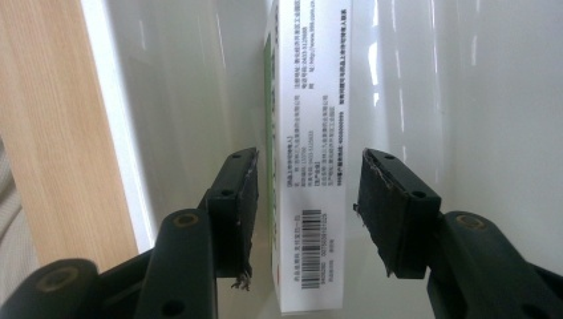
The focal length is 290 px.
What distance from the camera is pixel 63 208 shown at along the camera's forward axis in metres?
0.225

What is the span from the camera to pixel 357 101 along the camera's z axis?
0.212 metres

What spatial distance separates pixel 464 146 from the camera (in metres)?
0.217

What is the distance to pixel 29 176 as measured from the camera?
0.726ft

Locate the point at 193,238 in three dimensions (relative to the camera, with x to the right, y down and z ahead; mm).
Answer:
(-21, 19, 67)

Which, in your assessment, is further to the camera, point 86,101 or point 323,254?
point 86,101

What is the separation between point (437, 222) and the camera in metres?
0.077

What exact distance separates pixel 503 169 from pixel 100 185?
0.311m

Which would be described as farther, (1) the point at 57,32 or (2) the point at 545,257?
(2) the point at 545,257

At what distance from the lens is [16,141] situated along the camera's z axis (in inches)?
8.55

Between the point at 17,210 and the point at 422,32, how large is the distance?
0.378 m

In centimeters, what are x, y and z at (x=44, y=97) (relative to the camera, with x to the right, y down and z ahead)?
(-17.5, -4.6, 21.2)

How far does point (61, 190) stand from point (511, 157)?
347mm

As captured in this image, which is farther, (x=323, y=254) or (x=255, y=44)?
(x=255, y=44)

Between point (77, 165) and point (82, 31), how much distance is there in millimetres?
98

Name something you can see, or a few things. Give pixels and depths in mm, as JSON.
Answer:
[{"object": "white carton", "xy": [312, 165], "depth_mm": 94}]

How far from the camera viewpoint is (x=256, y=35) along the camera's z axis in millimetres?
203

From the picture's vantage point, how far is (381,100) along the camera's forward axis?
0.695 feet
